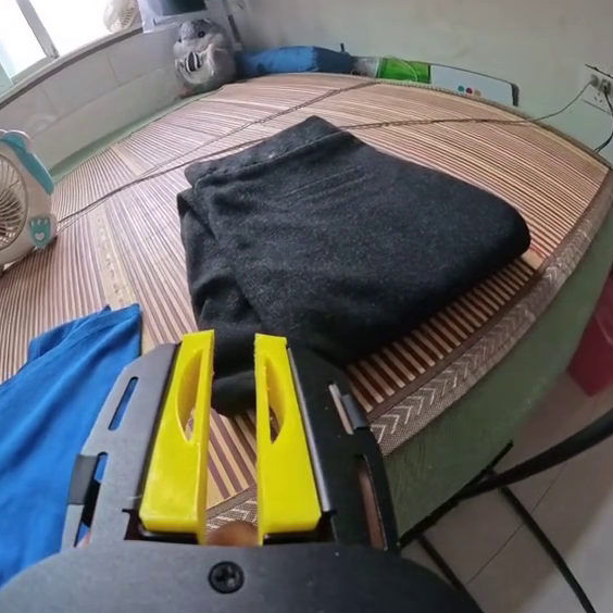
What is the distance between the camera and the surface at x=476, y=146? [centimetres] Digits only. 44.3
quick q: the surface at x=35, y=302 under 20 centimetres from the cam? No
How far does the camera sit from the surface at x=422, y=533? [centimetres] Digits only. 50.3
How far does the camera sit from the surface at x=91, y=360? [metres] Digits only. 0.254
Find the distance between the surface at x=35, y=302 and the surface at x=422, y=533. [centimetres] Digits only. 84.7
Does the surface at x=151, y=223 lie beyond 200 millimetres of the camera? Yes
